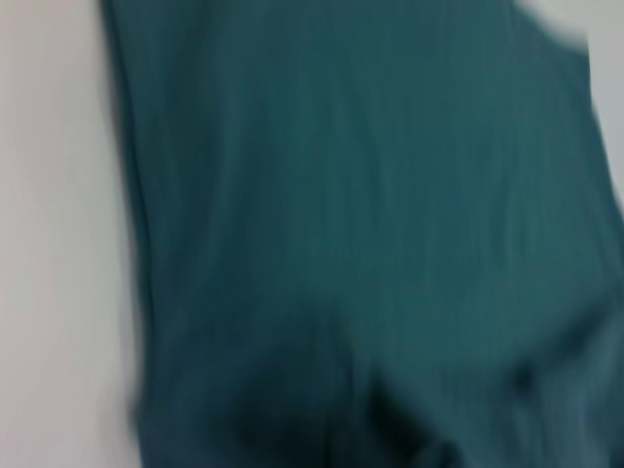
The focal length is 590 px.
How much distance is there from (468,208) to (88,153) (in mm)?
249

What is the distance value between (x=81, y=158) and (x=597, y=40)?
2.200 feet

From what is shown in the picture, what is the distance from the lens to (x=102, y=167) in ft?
0.658

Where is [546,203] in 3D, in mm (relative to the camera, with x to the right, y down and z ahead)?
(187, -27, 464)

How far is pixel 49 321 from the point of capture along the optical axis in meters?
0.177

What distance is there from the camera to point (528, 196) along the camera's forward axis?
444 mm

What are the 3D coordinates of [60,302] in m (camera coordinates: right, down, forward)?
(-0.074, 0.020, 0.181)

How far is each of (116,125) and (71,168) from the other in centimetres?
2.4

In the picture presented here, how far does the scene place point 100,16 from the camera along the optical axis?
0.213 meters

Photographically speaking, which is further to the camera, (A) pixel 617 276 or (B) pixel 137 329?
(A) pixel 617 276

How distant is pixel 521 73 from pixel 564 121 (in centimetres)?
7.8

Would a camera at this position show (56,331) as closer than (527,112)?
Yes

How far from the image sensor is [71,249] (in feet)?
0.612

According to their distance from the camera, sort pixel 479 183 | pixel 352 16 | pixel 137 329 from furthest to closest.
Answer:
pixel 479 183, pixel 352 16, pixel 137 329

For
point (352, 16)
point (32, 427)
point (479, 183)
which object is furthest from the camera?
point (479, 183)

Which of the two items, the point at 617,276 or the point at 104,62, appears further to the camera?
the point at 617,276

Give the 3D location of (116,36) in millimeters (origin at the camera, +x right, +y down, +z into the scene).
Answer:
(-68, -73, 216)

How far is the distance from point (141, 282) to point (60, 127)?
2.23 inches

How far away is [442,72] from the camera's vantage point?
1.280 ft

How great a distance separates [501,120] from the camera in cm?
44.2

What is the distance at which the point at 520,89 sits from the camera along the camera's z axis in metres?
0.481

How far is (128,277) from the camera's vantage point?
0.198 metres

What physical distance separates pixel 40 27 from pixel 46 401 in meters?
0.119
